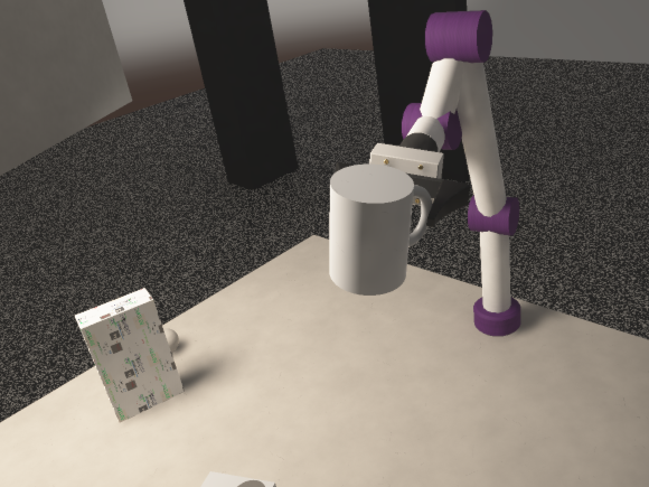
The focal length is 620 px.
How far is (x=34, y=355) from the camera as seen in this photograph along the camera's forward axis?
91.66 inches

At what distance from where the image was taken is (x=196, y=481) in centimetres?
75.2

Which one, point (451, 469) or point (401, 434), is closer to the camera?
point (451, 469)

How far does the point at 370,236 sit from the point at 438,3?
2.533m

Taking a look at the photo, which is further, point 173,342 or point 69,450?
point 173,342

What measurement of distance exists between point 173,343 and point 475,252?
67.50 inches

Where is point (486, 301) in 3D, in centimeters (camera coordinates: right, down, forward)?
(23.5, 8.4, 88.8)

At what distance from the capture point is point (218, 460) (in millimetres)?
775

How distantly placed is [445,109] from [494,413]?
1.238 feet

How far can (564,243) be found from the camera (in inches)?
95.16

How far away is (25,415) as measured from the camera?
91.6 cm

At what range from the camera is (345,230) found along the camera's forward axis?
501 millimetres

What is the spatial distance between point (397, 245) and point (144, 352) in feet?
1.558

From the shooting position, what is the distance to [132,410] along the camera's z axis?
0.870 metres

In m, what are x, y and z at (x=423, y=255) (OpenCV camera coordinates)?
(0.405, 0.049, 2.509)

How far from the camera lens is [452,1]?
268.7 cm
